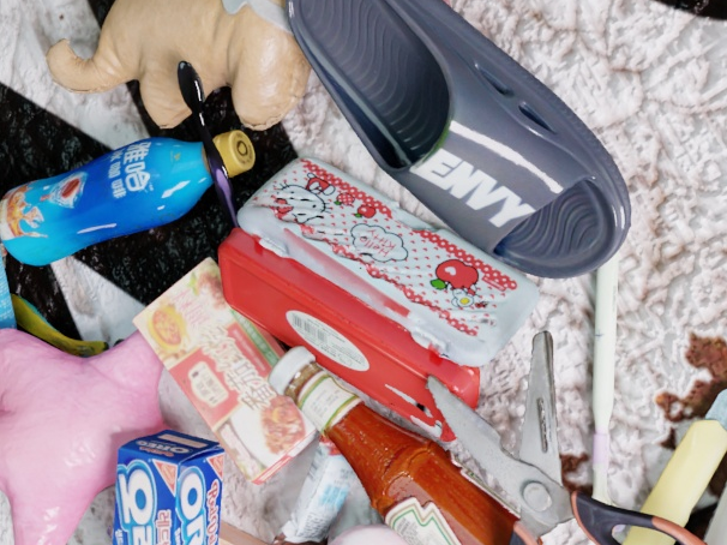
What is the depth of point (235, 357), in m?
0.772
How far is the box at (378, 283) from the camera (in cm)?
73.4
